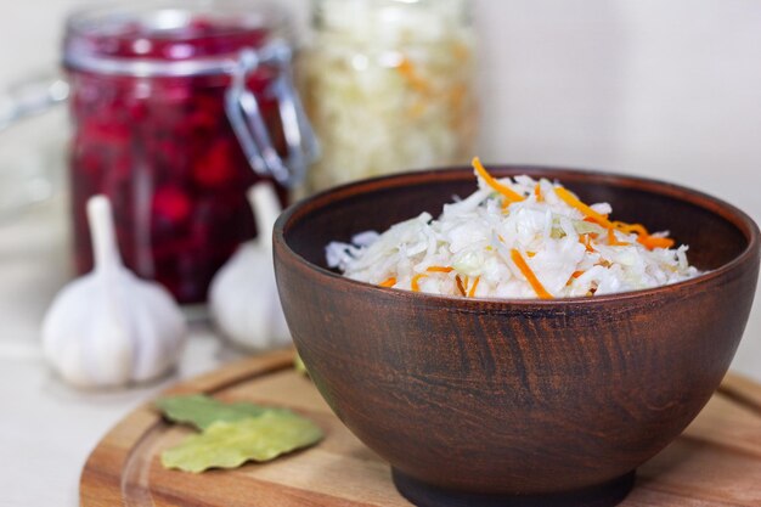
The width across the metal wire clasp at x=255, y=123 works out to 0.03 m.
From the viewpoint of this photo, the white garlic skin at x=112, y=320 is 0.66 m away.
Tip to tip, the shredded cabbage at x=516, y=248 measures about 0.11 m.
